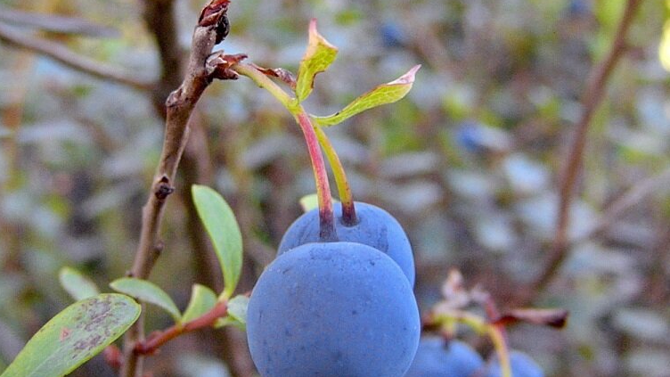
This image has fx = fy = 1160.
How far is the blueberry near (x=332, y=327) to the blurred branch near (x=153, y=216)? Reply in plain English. It comes to 1.5 centimeters.
